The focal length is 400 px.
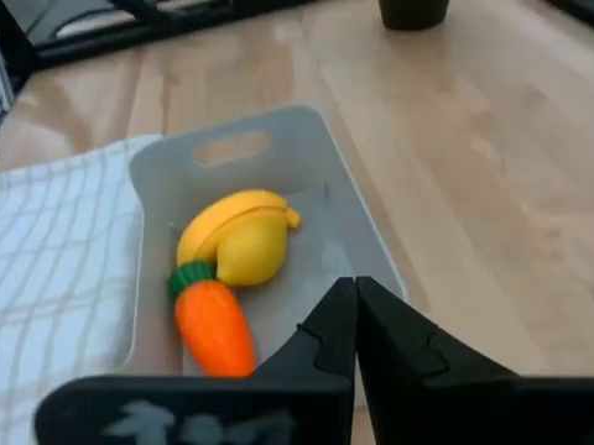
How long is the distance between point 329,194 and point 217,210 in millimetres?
94

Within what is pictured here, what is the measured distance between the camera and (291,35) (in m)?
0.57

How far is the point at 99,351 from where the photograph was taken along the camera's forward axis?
0.24 meters

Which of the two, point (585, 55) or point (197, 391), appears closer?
point (197, 391)

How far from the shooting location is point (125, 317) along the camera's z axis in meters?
0.26

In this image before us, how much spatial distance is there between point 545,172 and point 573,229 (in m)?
0.06

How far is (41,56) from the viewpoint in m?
0.64

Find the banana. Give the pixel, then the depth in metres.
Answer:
(240,207), 0.286 metres

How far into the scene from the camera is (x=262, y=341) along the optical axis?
0.25 metres

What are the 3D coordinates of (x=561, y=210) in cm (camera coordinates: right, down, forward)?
(19.0, -0.8, 27.7)

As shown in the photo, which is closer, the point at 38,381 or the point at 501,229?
the point at 38,381

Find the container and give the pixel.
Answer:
(236, 136)

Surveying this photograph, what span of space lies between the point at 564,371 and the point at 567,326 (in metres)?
0.03

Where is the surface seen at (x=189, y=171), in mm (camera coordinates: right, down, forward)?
(-82, -39, 311)

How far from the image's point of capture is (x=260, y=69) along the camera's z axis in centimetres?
51.1

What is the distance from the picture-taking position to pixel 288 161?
32.4 centimetres

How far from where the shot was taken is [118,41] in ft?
2.09

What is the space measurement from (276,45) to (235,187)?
309mm

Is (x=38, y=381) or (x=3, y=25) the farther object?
(x=3, y=25)
